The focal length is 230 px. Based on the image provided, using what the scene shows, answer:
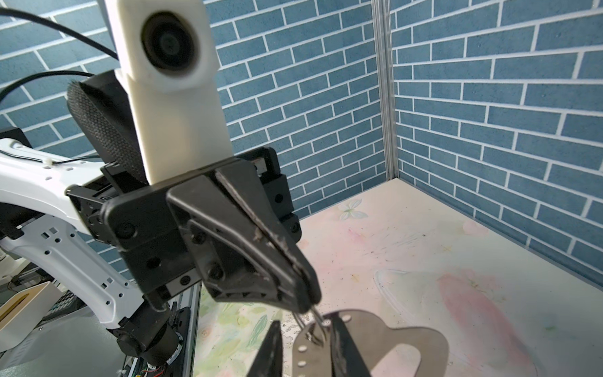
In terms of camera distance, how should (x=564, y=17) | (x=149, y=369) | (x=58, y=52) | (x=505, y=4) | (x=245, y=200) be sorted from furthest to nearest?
(x=58, y=52)
(x=149, y=369)
(x=505, y=4)
(x=564, y=17)
(x=245, y=200)

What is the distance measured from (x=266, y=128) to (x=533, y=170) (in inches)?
24.11

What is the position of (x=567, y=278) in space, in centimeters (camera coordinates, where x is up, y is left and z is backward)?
(-14.9, -47.6, -39.6)

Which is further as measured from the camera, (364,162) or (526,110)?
(364,162)

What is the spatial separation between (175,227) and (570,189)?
0.593 m

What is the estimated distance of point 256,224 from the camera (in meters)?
0.096

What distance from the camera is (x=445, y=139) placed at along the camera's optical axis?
60.7 cm

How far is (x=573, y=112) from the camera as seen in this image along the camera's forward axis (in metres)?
0.358

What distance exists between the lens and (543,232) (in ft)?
1.480

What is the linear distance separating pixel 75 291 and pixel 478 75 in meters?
0.805

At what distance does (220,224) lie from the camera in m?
0.091

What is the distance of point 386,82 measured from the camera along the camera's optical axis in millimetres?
723

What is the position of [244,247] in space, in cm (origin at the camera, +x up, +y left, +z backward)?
(-2.2, 2.2, -8.7)

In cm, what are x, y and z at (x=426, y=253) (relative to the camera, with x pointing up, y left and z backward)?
(-14.1, -28.6, -51.8)

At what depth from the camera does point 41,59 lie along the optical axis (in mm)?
494

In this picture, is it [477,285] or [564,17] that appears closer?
[564,17]

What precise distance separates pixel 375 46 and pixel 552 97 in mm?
448

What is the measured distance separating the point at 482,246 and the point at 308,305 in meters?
0.582

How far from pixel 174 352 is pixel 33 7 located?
27.13 inches

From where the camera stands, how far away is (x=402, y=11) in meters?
0.605

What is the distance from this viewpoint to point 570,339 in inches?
12.82

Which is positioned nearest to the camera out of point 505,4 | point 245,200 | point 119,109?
point 245,200

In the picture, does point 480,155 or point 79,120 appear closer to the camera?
point 79,120
